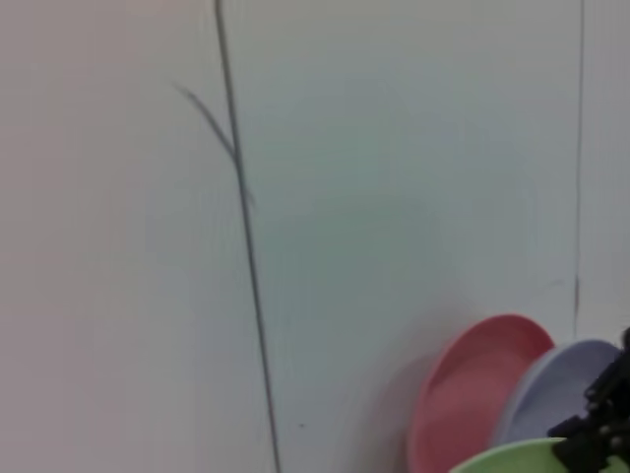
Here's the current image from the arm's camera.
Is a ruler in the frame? no
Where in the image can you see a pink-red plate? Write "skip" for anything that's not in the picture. 472,394
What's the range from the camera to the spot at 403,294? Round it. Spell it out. fifty-three centimetres
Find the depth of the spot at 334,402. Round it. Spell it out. fifty centimetres
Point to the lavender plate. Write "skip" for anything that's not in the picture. 545,390
